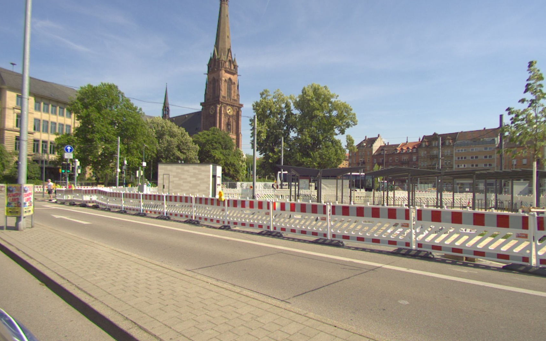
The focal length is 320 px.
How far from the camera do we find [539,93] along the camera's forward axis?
1069cm

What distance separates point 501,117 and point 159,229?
2567 centimetres

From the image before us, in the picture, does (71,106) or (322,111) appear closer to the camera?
(322,111)

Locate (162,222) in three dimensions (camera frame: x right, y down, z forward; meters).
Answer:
(-4.55, 2.08, 13.28)

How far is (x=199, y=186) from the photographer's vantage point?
21.6 m

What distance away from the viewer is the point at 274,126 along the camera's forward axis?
61865mm

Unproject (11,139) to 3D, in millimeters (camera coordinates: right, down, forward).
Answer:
(-51362, -5955, 63719)

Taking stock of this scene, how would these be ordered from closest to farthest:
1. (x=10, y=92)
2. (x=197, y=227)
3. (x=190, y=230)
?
(x=190, y=230), (x=197, y=227), (x=10, y=92)

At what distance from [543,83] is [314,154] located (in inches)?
1926

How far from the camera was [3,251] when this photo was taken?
21.9 feet

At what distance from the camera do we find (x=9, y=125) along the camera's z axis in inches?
2501

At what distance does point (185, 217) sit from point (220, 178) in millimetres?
10687

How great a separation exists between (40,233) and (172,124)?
68504mm

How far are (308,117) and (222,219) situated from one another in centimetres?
4925

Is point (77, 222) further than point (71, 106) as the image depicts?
No

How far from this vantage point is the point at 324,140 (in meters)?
59.9

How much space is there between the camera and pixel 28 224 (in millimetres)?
10348

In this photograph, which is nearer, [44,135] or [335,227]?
[335,227]

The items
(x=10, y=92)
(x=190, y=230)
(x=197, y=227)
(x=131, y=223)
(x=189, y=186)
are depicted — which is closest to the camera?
(x=190, y=230)

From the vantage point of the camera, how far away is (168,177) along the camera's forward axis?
72.0 feet

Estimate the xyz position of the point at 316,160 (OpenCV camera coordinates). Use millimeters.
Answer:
(7645, -1790, 56546)

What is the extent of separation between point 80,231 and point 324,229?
785 cm

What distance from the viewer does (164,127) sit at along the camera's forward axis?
2834 inches
